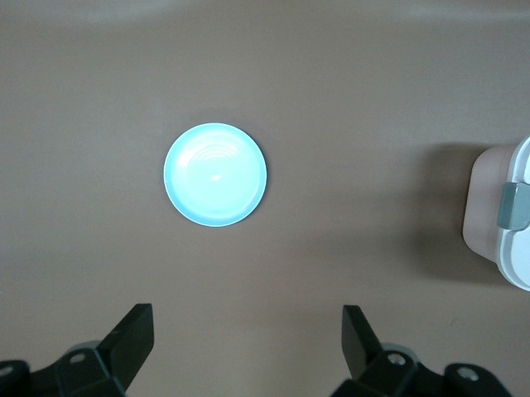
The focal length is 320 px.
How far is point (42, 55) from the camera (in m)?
0.581
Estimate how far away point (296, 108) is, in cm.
57.6
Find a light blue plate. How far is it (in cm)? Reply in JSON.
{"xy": [214, 167], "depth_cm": 58.6}
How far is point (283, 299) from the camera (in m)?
0.613
